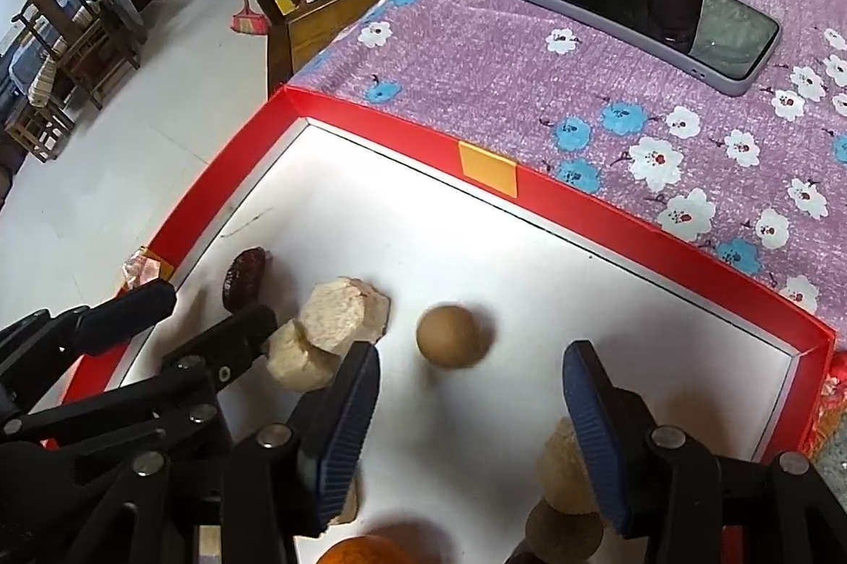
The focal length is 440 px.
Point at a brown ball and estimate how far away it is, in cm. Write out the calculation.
Location: (447, 331)
Edges: (417, 343), (480, 330)
Size in pixels = sqrt((480 - 417)^2 + (343 - 330)^2) = 64 px
Physical size: about 2.0 cm
Depth = focal length * physical size / size in pixels = 440 * 2.0 / 64 = 13.8 cm
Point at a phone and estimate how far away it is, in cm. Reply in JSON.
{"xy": [703, 32], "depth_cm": 18.9}
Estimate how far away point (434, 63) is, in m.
0.23
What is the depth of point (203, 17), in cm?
214.0
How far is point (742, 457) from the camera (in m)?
0.11
